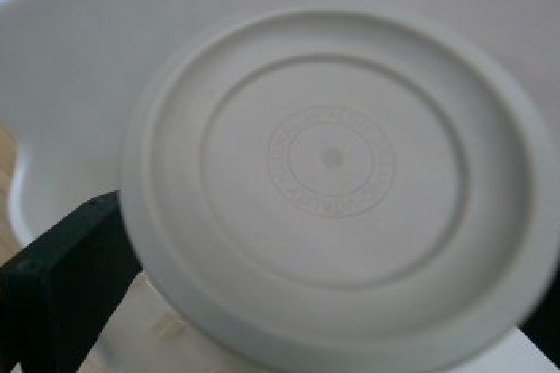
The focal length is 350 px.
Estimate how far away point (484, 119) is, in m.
0.07
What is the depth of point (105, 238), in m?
0.08
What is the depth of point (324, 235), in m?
0.06
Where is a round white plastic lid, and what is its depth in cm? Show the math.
Position in the image: (340, 189)
Edges: (121, 185), (559, 185)
Apparent span = 559 - 121 = 438 px
True span ≈ 7.5 cm
Depth = focal length · true span / apparent span = 350 · 7.5 / 438 = 6.0 cm
